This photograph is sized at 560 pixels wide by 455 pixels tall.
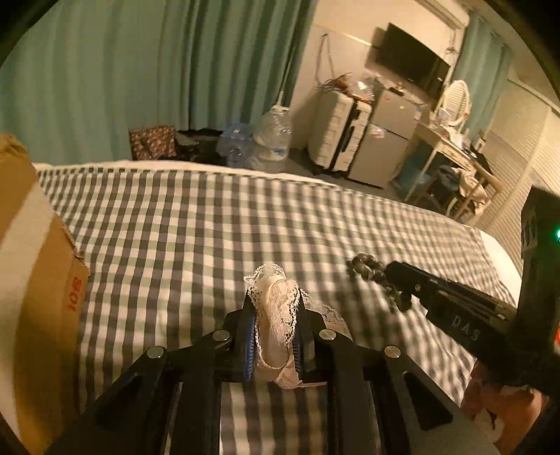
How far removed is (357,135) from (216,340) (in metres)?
1.484

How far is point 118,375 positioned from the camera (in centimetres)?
10.0

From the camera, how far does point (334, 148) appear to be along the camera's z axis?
131.8 cm

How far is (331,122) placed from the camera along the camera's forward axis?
1.185 metres

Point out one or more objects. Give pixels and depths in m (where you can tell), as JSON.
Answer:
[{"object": "checked bedspread", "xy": [209, 224], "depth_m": 0.204}, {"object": "lace cloth", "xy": [276, 304]}]

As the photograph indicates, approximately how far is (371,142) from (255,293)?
1.510m

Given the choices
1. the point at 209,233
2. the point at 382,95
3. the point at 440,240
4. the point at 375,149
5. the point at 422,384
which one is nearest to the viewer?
the point at 422,384

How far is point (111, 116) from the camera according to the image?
632mm

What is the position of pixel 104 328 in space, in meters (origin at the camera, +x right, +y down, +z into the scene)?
(-0.131, 0.070, 0.118)

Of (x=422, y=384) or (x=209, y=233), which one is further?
(x=209, y=233)

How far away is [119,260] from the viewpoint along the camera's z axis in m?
0.157

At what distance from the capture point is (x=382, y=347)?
0.157 meters

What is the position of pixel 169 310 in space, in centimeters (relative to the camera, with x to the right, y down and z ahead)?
(-7.8, 5.4, 14.4)

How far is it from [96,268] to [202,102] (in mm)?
1699

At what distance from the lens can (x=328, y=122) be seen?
3.963 ft

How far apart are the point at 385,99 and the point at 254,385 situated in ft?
5.059

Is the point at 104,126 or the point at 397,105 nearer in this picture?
the point at 104,126

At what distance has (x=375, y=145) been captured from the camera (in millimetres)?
1280
